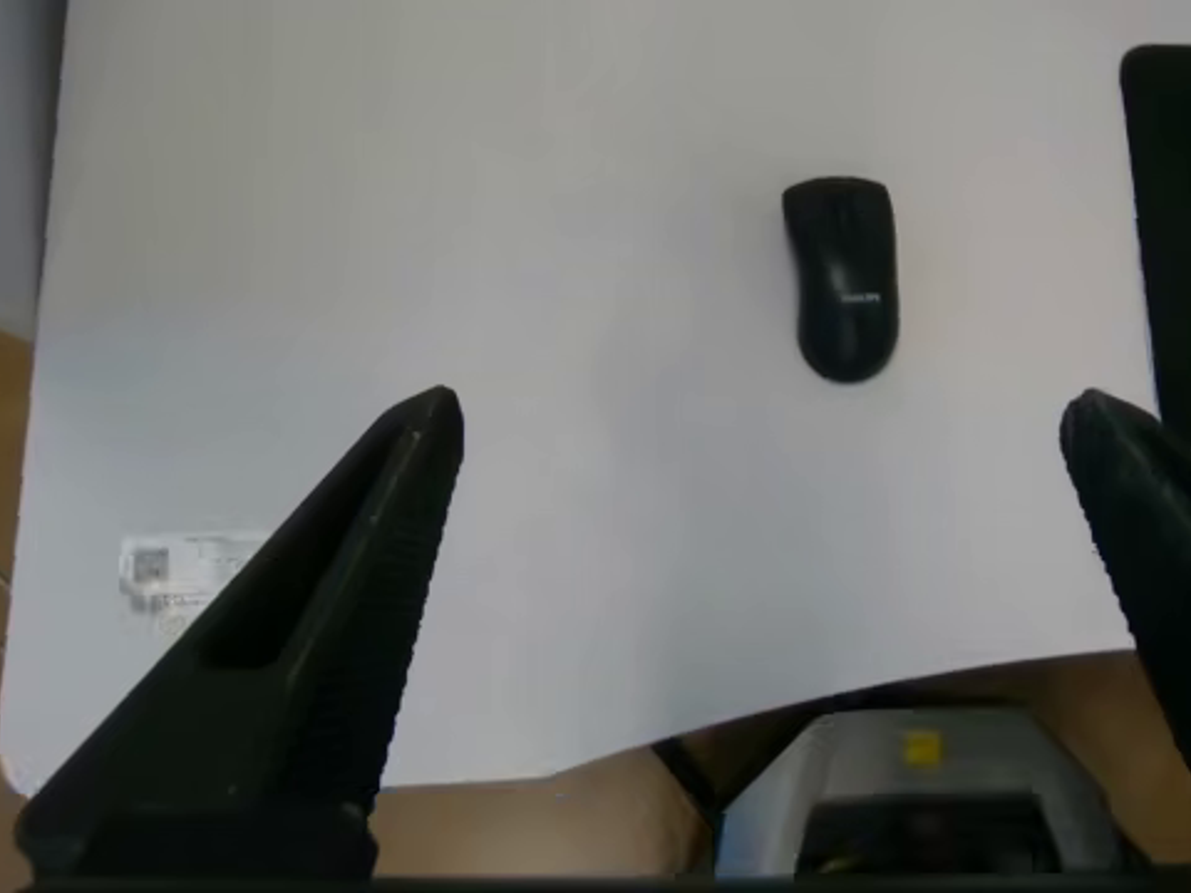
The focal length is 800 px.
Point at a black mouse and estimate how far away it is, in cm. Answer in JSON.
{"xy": [839, 207], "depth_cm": 41.5}
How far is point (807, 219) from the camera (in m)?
0.414
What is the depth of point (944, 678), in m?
0.417
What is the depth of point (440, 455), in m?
0.112
